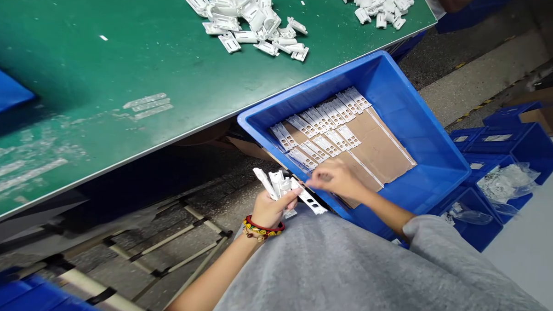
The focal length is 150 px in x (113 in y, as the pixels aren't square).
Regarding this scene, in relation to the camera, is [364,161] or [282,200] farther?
[364,161]

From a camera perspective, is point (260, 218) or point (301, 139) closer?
point (260, 218)

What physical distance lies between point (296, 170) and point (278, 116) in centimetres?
26.8

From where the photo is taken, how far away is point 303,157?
509 mm

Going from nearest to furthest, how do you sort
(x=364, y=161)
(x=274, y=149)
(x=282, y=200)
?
(x=282, y=200) → (x=274, y=149) → (x=364, y=161)

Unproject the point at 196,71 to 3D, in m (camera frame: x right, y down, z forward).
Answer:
(-0.132, -0.197, 0.329)

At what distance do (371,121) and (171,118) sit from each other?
0.521 meters

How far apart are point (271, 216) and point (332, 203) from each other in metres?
0.138

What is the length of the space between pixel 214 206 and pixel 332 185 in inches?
54.31

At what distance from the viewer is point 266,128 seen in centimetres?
50.1

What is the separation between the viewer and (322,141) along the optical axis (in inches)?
19.40

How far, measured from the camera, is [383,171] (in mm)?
493

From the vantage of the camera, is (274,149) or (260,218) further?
(274,149)

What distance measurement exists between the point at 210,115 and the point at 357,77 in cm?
42.7

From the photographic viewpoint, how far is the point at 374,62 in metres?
0.316

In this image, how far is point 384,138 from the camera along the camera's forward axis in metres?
0.468

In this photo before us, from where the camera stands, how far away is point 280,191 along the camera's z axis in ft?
0.902

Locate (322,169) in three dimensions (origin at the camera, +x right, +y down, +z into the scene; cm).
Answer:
(8.2, 3.5, 27.5)

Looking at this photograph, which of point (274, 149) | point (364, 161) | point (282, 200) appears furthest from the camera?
point (364, 161)

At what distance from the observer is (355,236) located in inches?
9.37

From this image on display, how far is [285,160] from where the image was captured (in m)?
0.324

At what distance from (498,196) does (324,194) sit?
4.811ft

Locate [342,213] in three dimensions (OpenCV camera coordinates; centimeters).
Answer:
(14.6, 17.8, 32.3)
